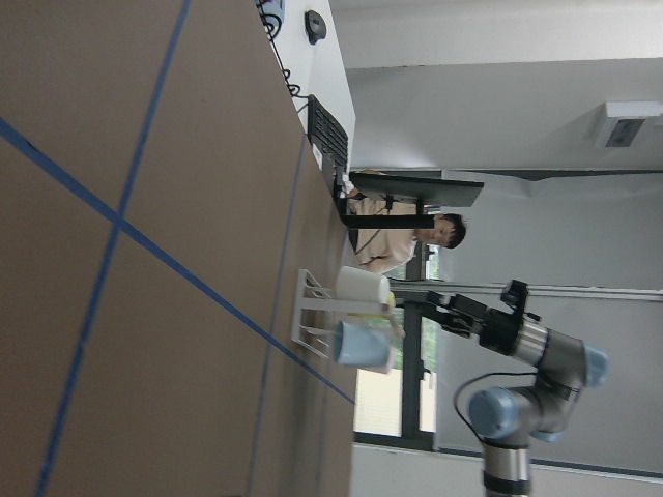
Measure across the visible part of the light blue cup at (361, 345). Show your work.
True span ≈ 7.2 cm
Opposite edges: (358, 367), (365, 327)
Apparent span = √((365 − 358)² + (367 − 327)²) = 41 px
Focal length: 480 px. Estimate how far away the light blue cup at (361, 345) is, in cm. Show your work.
Distance from the camera = focal length × true span ÷ apparent span = 480 × 7.2 ÷ 41 = 84.3 cm
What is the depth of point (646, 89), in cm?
232.0
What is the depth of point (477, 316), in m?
0.92
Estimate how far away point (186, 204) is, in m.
0.51
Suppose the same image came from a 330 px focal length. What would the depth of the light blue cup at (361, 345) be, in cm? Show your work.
Distance from the camera = focal length × true span ÷ apparent span = 330 × 7.2 ÷ 41 = 58.0 cm
